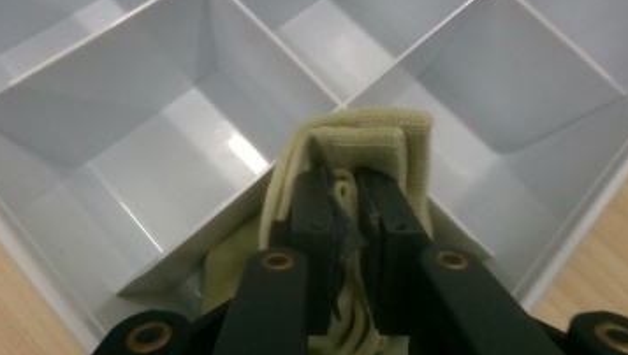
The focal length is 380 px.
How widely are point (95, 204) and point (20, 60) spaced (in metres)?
0.073

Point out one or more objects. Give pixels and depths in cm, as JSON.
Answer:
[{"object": "folded cream cloth", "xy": [373, 139], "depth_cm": 7.9}]

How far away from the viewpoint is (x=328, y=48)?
0.179 m

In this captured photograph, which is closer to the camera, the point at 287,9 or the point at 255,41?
the point at 255,41

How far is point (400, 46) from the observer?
0.599 ft

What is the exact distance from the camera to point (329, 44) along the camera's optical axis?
0.592 ft

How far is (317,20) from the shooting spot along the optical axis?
183 millimetres

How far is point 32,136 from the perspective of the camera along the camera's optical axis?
0.116 meters

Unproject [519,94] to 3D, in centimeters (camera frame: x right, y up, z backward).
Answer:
(8.3, 3.4, -15.5)

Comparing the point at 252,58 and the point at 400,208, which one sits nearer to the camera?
the point at 400,208

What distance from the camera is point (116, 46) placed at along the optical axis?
114mm

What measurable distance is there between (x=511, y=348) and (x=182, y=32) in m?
0.129

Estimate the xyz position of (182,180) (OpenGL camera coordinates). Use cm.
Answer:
(-5.3, -0.1, -15.1)

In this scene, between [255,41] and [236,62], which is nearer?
[255,41]

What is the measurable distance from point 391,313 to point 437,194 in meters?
0.103

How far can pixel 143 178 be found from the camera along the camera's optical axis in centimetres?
14.9

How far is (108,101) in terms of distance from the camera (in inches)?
5.09

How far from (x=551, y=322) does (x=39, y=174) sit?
0.200 metres
